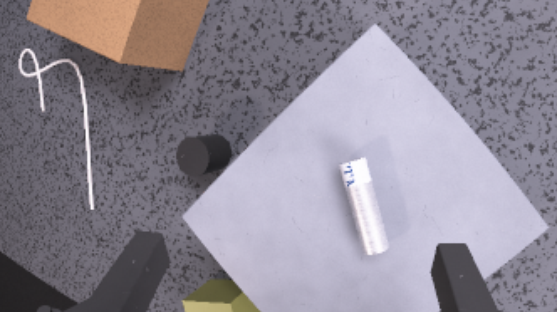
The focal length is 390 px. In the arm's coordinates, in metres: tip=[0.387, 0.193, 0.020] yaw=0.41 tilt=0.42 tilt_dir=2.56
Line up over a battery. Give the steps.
Battery: pixel (364, 205)
Where the gripper would land: (348, 199)
Error right in the image ≈ 0.009 m
Error up in the image ≈ -0.002 m
Image right, in the arm's axes = (cos(yaw), sin(yaw)) = (cos(0.41), sin(0.41)) = (0.917, 0.399)
Image up, in the arm's axes = (-sin(yaw), cos(yaw)) = (-0.399, 0.917)
Move = error right × image right + error up × image up = 0.009 × (0.917, 0.399) + (-0.002) × (-0.399, 0.917) = (0.009, 0.002) m
Goal = tip + move = (0.387, 0.193) + (0.009, 0.002) = (0.396, 0.195) m
Distance to move = √(0.009² + 0.002²) = 0.009 m
Lined up before moving (within 0.02 m)? 0.009 < 0.02, so yes
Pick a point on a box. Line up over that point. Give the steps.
Box: pixel (307, 218)
Where the gripper would land: (348, 199)
Error right in the image ≈ -0.025 m
Error up in the image ≈ -0.015 m
Image right, in the arm's axes = (cos(yaw), sin(yaw)) = (cos(0.41), sin(0.41)) = (0.917, 0.399)
Image up, in the arm's axes = (-sin(yaw), cos(yaw)) = (-0.399, 0.917)
Move = error right × image right + error up × image up = -0.025 × (0.917, 0.399) + (-0.015) × (-0.399, 0.917) = (-0.017, -0.024) m
Goal = tip + move = (0.387, 0.193) + (-0.017, -0.024) = (0.370, 0.169) m
Distance to move = √((-0.017)² + (-0.024)²) = 0.029 m
Lined up before moving (within 0.02 m)? 0.029 ≥ 0.02, so no
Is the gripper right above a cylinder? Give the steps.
Cylinder: pixel (203, 155)
Where the gripper would land: (348, 199)
Error right in the image ≈ -0.112 m
Error up in the image ≈ 0.013 m
Image right, in the arm's axes = (cos(yaw), sin(yaw)) = (cos(0.41), sin(0.41)) = (0.917, 0.399)
Image up, in the arm's axes = (-sin(yaw), cos(yaw)) = (-0.399, 0.917)
Move = error right × image right + error up × image up = -0.112 × (0.917, 0.399) + 0.013 × (-0.399, 0.917) = (-0.108, -0.033) m
Goal = tip + move = (0.387, 0.193) + (-0.108, -0.033) = (0.279, 0.160) m
Distance to move = √((-0.108)² + (-0.033)²) = 0.113 m
Lined up (within 0.02 m)? 0.113 ≥ 0.02, so no
